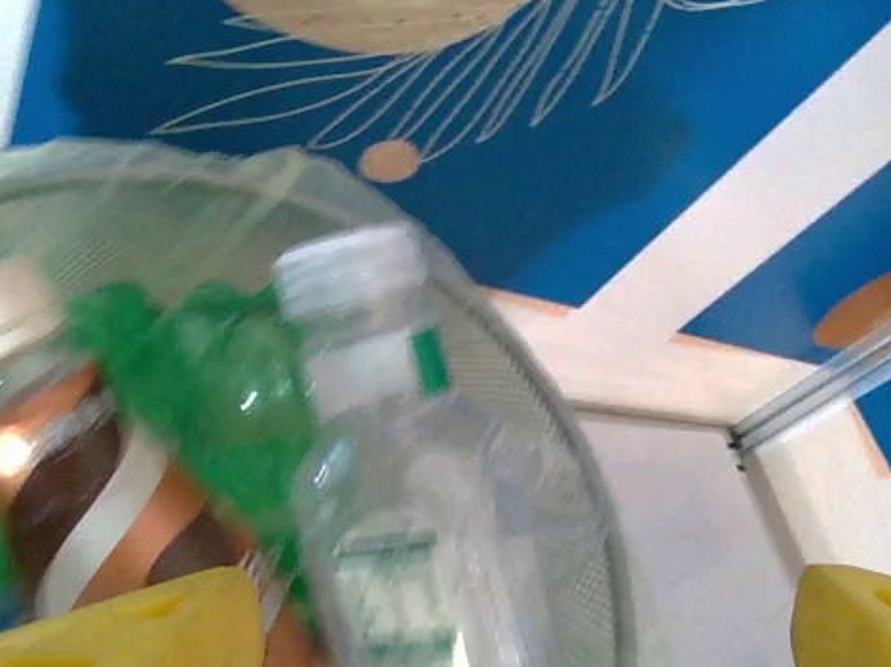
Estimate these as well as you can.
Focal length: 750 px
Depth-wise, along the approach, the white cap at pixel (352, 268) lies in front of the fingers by 11.6 centimetres.
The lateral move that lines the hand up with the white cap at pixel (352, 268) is 4.5 centimetres left.
